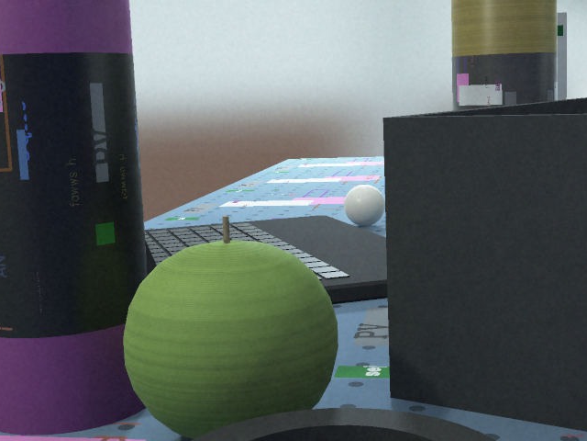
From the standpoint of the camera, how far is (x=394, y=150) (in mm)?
369

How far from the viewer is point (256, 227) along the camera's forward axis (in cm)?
80.1

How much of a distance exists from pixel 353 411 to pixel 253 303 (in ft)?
0.165

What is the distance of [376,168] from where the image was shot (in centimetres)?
146.7

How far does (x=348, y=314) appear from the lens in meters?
0.532

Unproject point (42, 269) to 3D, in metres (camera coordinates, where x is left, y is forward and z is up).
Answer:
(0.098, 0.353, -0.019)

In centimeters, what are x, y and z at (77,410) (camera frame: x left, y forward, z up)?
(8.7, 36.3, -7.6)

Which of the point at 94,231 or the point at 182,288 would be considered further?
the point at 94,231

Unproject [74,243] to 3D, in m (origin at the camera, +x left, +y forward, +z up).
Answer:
(0.086, 0.355, -0.009)

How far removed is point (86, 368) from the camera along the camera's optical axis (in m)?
0.363

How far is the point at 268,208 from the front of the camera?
102.9 centimetres

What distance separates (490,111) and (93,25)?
20.1 cm

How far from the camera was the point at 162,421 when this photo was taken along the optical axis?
330mm

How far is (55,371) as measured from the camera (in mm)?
359

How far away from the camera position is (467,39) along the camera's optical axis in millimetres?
740

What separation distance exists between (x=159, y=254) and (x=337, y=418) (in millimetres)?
406

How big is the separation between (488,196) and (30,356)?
0.191m

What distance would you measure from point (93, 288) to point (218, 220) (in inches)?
22.91

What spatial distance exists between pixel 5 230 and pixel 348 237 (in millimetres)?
413
